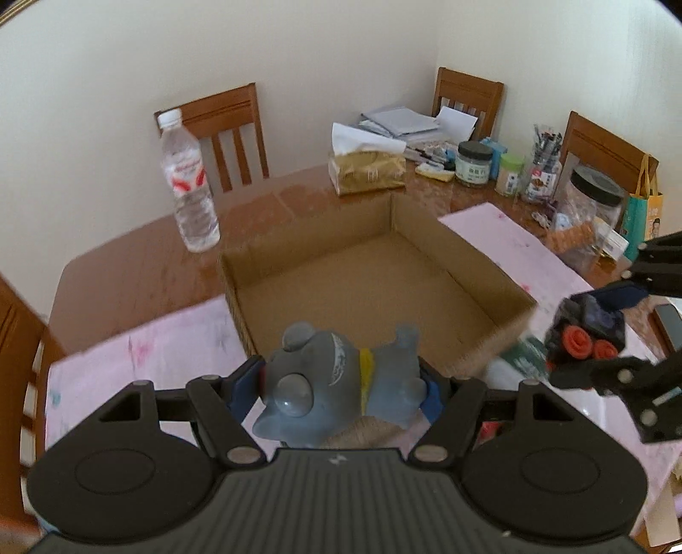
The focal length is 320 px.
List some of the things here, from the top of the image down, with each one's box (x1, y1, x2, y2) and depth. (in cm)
- wooden chair: [432, 67, 504, 140]; 110.9 cm
- wooden chair: [155, 83, 269, 192]; 99.1 cm
- white paper stack: [359, 107, 477, 146]; 116.9 cm
- clear plastic water bottle: [158, 109, 220, 252]; 37.6 cm
- glass jar with pens: [520, 124, 563, 204]; 48.9 cm
- clear jar with black lid: [455, 141, 494, 188]; 53.0 cm
- tissue pack: [329, 151, 406, 196]; 53.4 cm
- small jar with green lid: [495, 153, 524, 196]; 50.7 cm
- yellow sponge: [415, 163, 455, 182]; 61.2 cm
- clear jar with black lid: [552, 165, 626, 274]; 32.3 cm
- open cardboard box: [221, 193, 535, 447]; 40.0 cm

